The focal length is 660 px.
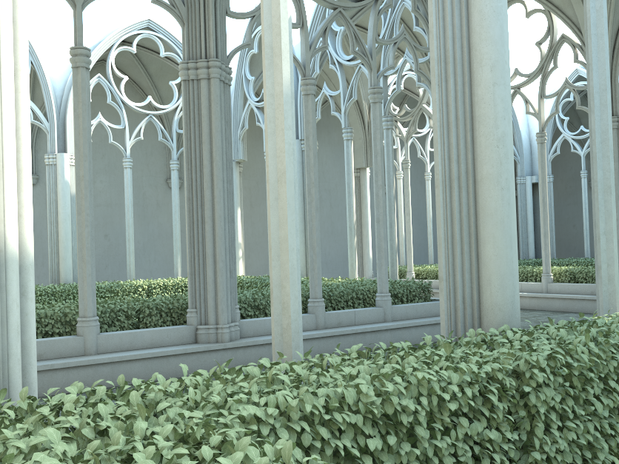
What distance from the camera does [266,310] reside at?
377 inches

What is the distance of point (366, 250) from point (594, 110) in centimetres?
1489

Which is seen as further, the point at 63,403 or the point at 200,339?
the point at 200,339

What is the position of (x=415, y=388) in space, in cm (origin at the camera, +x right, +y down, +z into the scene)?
(50, 74, 313)

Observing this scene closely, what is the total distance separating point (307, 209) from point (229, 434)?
7.60 m

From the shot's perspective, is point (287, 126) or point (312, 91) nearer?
point (287, 126)

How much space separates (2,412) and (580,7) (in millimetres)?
13963

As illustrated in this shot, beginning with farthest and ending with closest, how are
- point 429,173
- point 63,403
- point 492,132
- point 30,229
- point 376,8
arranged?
point 429,173
point 376,8
point 492,132
point 30,229
point 63,403

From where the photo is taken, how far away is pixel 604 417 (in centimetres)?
398

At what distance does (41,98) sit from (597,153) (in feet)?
56.7

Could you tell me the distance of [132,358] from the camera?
25.2 ft

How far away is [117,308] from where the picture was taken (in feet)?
27.5

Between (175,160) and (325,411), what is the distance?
1519 cm

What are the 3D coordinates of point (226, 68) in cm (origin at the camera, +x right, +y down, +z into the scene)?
(-112, -221, 888)

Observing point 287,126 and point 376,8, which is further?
point 376,8

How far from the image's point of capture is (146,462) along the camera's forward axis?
5.89 feet

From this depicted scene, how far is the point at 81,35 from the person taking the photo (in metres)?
7.97

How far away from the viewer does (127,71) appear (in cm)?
2085

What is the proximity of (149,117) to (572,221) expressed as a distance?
19805 millimetres

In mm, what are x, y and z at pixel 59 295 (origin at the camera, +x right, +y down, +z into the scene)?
(-5643, 1438, 14676)

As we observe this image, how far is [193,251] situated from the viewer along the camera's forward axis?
8596mm

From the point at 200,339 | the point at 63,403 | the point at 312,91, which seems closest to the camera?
the point at 63,403

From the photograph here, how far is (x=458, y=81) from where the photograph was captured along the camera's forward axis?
4765 mm
